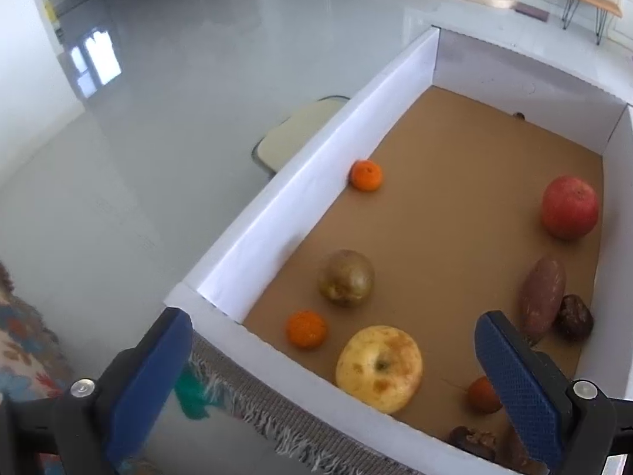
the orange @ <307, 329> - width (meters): 0.03
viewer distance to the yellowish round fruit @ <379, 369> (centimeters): 22
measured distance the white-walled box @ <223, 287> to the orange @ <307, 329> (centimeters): 8
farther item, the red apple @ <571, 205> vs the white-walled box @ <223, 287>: red apple
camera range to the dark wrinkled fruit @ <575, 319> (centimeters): 25
